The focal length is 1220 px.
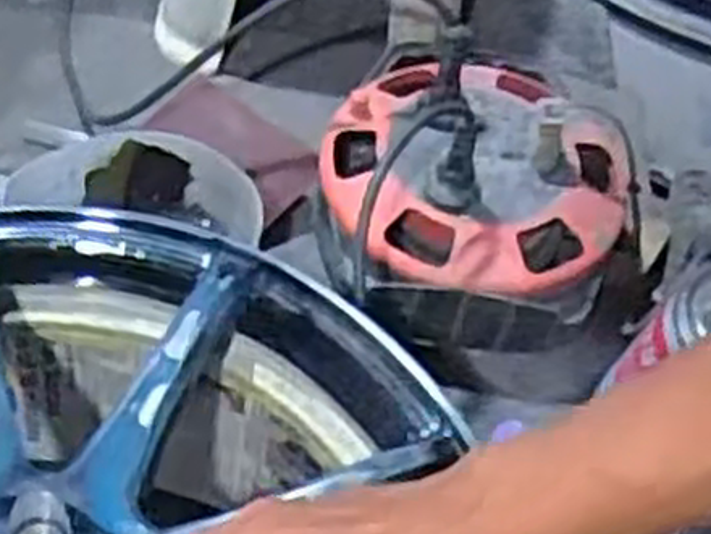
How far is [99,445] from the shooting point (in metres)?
0.553

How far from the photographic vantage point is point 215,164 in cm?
80.7

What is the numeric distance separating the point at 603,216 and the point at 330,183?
17.8cm

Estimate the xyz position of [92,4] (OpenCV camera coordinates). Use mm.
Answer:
(-217, -218, 991)

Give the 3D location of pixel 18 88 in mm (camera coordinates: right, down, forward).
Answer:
(-261, -139, 924)

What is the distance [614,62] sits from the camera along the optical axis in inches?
40.82

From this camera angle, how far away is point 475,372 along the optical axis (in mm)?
833

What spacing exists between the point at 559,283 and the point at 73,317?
12.66 inches

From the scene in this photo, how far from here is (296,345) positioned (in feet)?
2.056

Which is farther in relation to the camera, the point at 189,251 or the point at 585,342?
the point at 585,342

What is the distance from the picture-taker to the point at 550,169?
0.812 metres

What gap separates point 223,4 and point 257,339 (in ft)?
1.165

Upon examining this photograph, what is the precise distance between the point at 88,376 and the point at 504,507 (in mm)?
313

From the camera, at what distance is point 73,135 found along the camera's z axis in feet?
2.937

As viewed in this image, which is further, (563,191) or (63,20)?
(63,20)

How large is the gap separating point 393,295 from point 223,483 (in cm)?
16.3

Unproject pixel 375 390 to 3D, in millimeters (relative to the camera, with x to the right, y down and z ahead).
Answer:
(9, 61, 616)

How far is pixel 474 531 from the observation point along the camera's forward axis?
437 millimetres

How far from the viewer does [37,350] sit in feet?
2.144

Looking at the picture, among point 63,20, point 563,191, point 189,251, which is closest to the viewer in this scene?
point 189,251

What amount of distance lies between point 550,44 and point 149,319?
509 mm

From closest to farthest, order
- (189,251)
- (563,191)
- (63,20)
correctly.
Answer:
(189,251)
(563,191)
(63,20)

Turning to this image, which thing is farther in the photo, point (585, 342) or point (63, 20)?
point (63, 20)
